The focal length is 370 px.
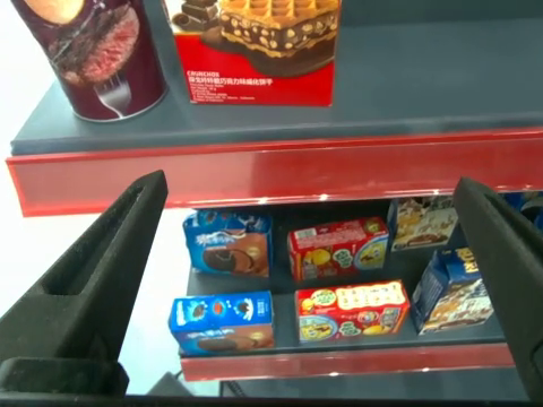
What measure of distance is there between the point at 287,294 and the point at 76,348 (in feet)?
1.639

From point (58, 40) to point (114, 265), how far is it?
16.7 centimetres

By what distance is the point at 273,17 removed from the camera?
0.193 meters

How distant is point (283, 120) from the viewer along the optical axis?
0.225 m

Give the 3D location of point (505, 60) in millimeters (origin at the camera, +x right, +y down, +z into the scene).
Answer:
(171, -105, 265)

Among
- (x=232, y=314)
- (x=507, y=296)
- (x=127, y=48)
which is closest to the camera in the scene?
(x=507, y=296)

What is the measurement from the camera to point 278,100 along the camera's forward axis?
9.11 inches

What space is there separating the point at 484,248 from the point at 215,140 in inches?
6.21

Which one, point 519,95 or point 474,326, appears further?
point 474,326

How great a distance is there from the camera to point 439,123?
22.1cm

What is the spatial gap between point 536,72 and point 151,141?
0.866 feet

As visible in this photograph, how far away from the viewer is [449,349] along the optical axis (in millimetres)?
498

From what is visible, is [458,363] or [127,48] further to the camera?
[458,363]

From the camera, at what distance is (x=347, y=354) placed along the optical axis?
50.1 cm

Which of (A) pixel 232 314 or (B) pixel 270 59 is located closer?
(B) pixel 270 59

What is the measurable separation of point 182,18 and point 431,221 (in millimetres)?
471

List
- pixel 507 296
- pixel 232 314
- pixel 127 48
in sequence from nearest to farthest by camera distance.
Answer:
1. pixel 507 296
2. pixel 127 48
3. pixel 232 314

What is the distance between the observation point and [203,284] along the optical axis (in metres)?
0.573

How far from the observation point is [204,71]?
0.221m

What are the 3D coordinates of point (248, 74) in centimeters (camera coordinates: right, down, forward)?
(-1.3, -7.6, 21.9)

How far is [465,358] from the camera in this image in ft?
1.657

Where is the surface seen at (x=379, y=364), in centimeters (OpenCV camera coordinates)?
(15.0, 22.3, 50.4)
